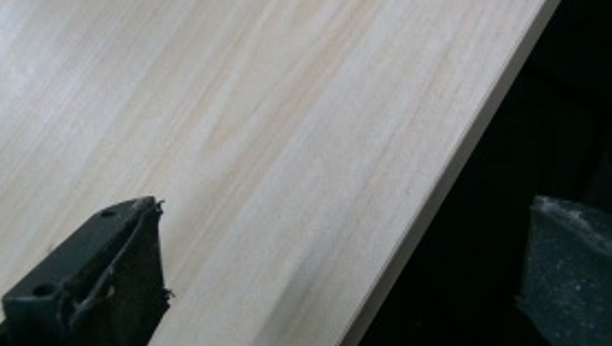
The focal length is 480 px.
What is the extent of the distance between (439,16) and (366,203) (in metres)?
0.059

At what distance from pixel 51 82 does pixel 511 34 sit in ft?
0.539

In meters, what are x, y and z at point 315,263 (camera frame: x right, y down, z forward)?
(0.003, 0.024, 0.125)

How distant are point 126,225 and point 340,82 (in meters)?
0.080

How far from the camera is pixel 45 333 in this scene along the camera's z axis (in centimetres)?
6.3

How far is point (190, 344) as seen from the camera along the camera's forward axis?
0.128 metres

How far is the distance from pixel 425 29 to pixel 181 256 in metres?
0.097

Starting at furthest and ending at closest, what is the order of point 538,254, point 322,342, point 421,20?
point 421,20
point 322,342
point 538,254

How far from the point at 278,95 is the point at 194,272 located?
0.058 metres

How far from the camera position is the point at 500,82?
0.128 metres

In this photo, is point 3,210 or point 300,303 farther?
point 3,210

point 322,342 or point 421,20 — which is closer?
point 322,342

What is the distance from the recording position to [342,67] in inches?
5.65

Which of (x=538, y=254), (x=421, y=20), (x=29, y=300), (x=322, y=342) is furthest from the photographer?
(x=421, y=20)

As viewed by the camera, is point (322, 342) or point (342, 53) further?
point (342, 53)

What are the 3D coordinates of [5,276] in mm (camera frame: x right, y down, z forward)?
(-101, 35, 158)

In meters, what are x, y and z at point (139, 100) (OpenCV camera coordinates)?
(-0.058, -0.025, 0.167)

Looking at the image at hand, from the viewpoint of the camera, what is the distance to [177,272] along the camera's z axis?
13.7 cm

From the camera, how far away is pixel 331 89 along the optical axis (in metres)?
0.142

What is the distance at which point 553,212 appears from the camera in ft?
0.265

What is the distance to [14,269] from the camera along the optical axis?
158 millimetres

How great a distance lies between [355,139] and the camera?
0.134m

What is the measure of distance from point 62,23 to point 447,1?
0.501 feet
